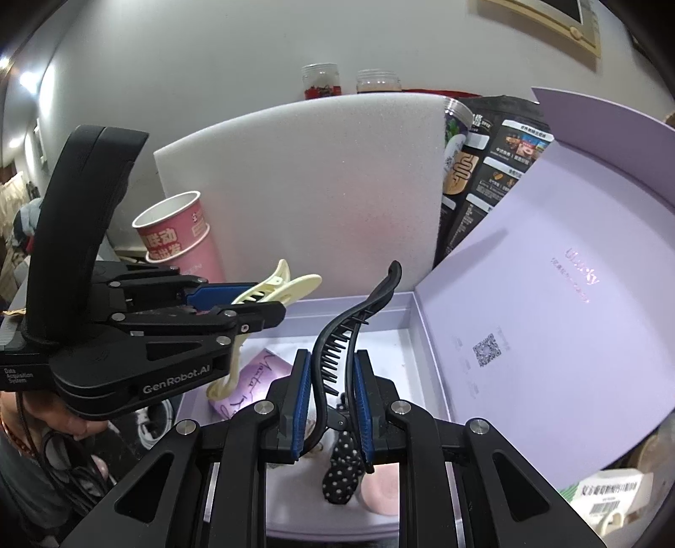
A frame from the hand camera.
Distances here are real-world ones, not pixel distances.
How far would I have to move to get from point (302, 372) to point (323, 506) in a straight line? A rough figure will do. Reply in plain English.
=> The estimated distance from point (323, 506) to point (302, 372) is 16 centimetres.
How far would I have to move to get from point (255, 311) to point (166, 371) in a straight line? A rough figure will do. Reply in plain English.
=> The estimated distance from point (166, 371) to point (255, 311) is 8 centimetres.
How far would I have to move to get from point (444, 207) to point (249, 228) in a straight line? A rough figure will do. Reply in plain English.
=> The estimated distance from point (249, 228) to point (444, 207) is 23 centimetres.
